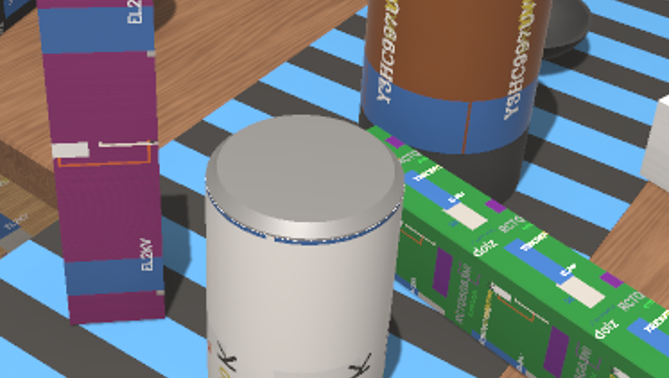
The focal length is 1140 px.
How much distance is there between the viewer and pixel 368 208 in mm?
405

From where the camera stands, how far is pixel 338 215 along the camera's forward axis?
0.401 meters

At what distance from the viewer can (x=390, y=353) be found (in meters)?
0.502

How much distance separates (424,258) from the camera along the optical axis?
0.515m

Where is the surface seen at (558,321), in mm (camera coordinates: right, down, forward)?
(91, 53, 466)

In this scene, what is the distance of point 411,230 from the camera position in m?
0.514

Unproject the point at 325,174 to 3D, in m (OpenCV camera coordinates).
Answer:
(-0.003, -0.005, 0.419)

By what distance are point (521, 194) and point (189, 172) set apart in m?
0.173

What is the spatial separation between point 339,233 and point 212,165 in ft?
0.189

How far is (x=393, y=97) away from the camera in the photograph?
0.547 m

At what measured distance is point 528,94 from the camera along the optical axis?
553 millimetres

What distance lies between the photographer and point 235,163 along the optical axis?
42.1cm

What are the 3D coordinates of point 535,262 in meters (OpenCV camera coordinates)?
(0.085, 0.031, 0.486)

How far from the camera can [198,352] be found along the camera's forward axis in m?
0.497
